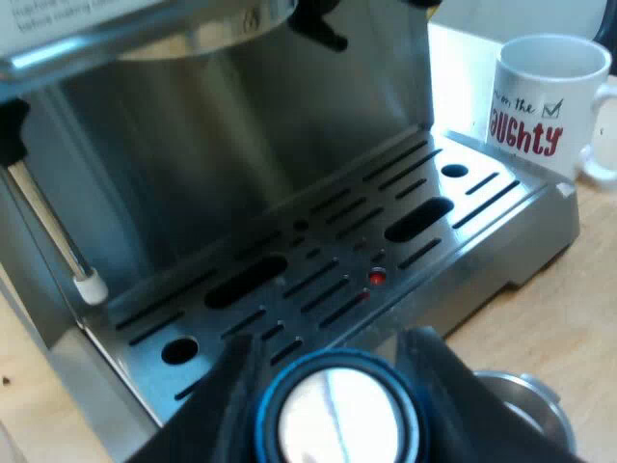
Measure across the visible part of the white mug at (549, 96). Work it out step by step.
True size ≈ 8.2 cm
Edge pixels: (494, 71), (596, 117)
Apparent size = √((596 - 494)² + (117 - 71)²) = 112 px
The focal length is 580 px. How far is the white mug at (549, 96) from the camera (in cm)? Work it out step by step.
Distance = focal length · true size / apparent size = 580 · 8.2 / 112 = 42.5 cm
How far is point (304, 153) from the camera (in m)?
0.383
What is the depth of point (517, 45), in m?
0.468
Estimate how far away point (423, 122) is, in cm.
45.6
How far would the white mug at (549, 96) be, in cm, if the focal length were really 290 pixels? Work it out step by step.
Distance = focal length · true size / apparent size = 290 · 8.2 / 112 = 21.2 cm
